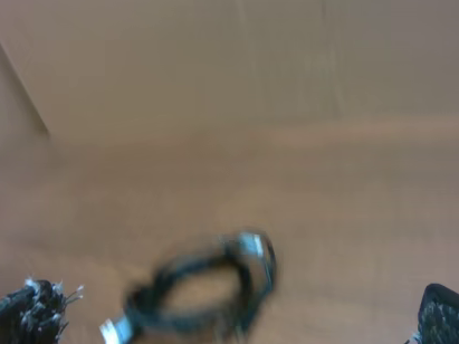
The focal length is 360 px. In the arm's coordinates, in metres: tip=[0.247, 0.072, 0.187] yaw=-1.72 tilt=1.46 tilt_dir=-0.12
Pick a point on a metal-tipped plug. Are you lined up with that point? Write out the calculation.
Metal-tipped plug: pixel (117, 331)
Going straight down, the gripper lands: below the picture
Gap right in the picture: about -0.177 m
Gap up in the picture: about 0.151 m
Picture right, in the arm's axes = (cos(yaw), sin(yaw)) = (cos(-1.72), sin(-1.72)) = (-0.149, -0.989)
Picture up, in the arm's axes = (-sin(yaw), cos(yaw)) = (0.989, -0.149)
Move = gap right * picture right + gap up * picture up = -0.177 * (-0.149, -0.989) + 0.151 * (0.989, -0.149) = (0.176, 0.153) m
Target = tip + move = (0.247, 0.072) + (0.176, 0.153) = (0.423, 0.225) m
Distance to move = sqrt(0.176^2 + 0.153^2) = 0.233 m
Lined up (within 0.02 m)? 0.233 >= 0.02, so no
